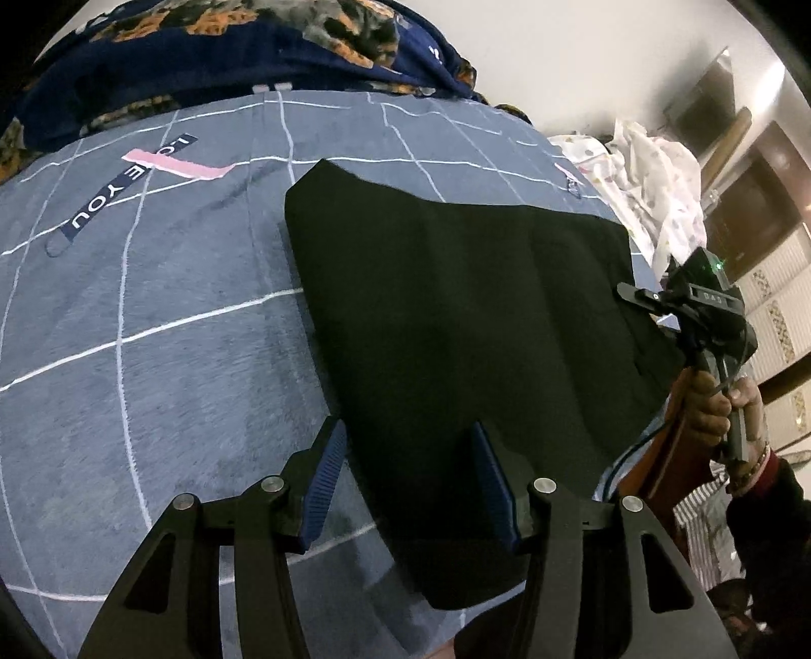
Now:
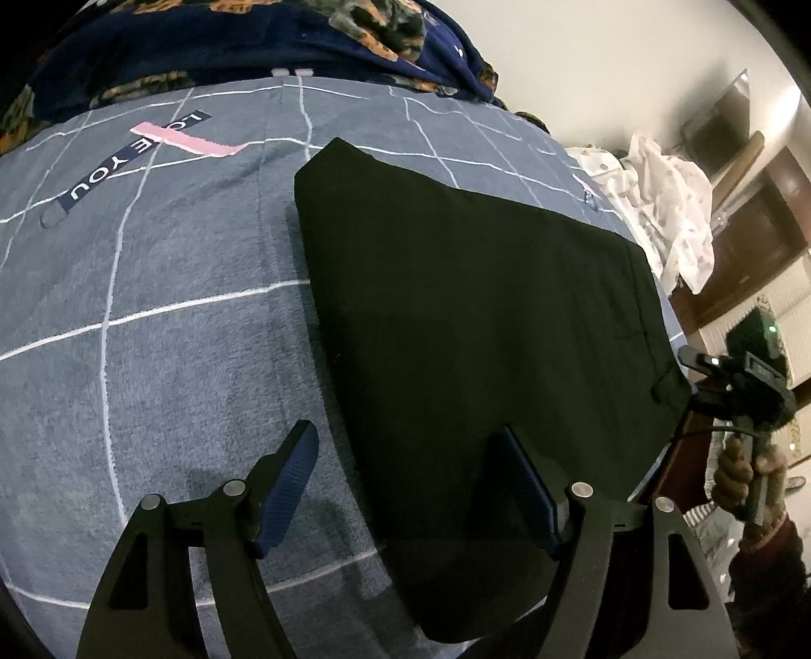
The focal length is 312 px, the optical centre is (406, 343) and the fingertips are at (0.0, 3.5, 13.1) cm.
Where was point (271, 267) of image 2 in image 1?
[264, 280]
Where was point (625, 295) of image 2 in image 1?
[606, 277]
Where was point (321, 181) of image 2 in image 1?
[307, 200]
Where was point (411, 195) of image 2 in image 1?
[393, 208]
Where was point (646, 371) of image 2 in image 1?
[626, 345]
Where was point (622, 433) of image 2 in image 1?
[604, 414]
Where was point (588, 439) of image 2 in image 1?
[567, 421]
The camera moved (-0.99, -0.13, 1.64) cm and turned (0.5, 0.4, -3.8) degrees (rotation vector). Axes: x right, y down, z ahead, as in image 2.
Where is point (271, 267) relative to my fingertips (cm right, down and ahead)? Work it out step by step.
In image 1: (264, 280)
Lens distortion: small
Corrected for the turn = (264, 280) rotated by (-0.5, -0.4, 3.8) degrees = (266, 273)
Parallax in y = 273 − 267 = 6 px, too small to triangulate
Depth ≈ 14.3 cm
Right of the camera ≈ -6.8 cm
Down from the camera ≈ -3.8 cm
Offset = (right, down, depth) − fingertips = (-6.8, -3.8, 14.3) − (0.0, 3.5, 13.1) = (-6.8, -7.3, 1.2) cm
Would the fingertips close on that exact spot? no
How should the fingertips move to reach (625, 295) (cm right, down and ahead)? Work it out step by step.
In image 1: (606, 277)
Lens distortion: too large to triangulate
Depth ≈ 19.5 cm
Right of the camera ≈ 16.9 cm
Down from the camera ≈ -3.7 cm
Offset = (right, down, depth) − fingertips = (16.9, -3.7, 19.5) − (0.0, 3.5, 13.1) = (16.9, -7.2, 6.4) cm
Would the fingertips close on that exact spot? no
